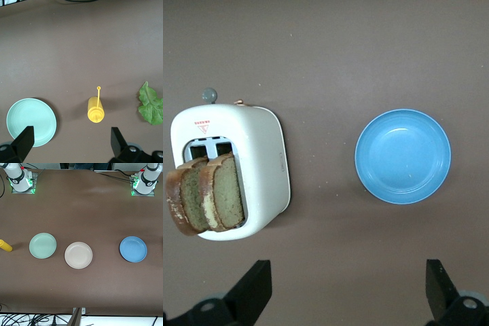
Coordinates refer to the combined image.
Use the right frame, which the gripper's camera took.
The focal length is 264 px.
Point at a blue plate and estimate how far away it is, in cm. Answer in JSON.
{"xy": [403, 156], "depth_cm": 56.0}
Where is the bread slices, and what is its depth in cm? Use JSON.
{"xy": [204, 193], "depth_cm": 34.8}
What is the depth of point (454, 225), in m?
0.591
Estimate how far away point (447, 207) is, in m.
0.585
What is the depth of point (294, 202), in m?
0.587
